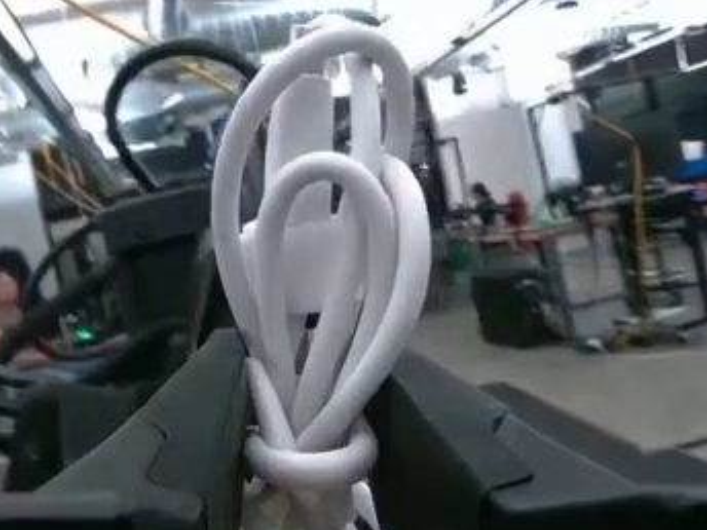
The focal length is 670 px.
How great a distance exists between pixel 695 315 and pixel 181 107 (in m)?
4.053

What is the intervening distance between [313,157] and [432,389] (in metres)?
0.036

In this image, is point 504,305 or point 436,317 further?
point 436,317

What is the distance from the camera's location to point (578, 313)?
4.992 meters

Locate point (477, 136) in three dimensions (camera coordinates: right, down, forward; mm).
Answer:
(965, -1031, 5492)

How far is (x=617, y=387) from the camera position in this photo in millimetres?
3860

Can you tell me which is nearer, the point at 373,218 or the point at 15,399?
the point at 373,218

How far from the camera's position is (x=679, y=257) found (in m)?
5.065

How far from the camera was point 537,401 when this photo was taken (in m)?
3.833

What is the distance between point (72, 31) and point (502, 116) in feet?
10.897

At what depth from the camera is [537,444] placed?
72 mm

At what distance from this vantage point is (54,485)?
56 millimetres

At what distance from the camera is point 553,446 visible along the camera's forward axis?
0.237ft

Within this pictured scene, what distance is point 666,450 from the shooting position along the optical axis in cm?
300.9

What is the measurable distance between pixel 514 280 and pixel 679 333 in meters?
1.059

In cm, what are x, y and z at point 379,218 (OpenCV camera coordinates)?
(0.3, -0.6, 9.2)

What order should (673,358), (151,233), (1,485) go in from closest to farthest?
(1,485)
(151,233)
(673,358)
